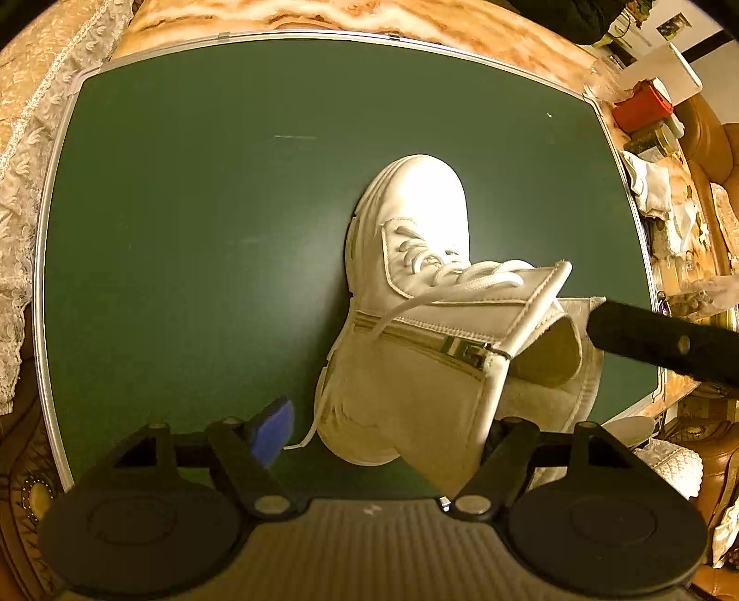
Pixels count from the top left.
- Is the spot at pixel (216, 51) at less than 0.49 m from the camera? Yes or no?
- yes
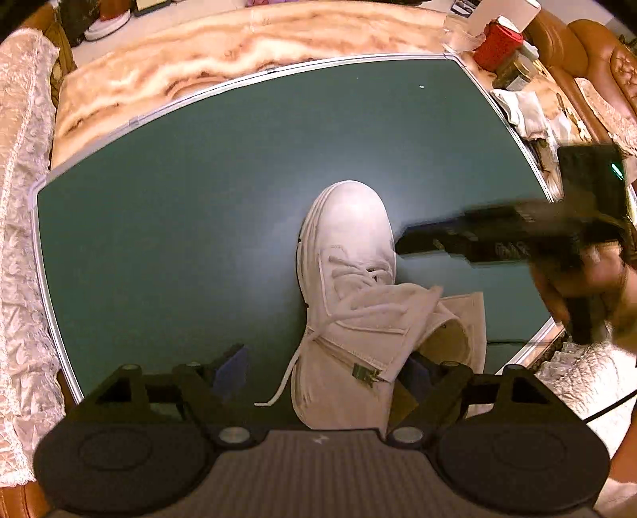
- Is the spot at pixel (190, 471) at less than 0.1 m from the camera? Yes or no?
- yes
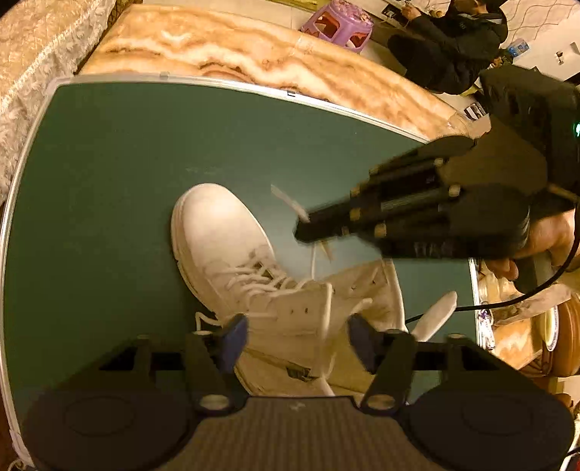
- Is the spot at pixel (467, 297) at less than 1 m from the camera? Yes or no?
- yes
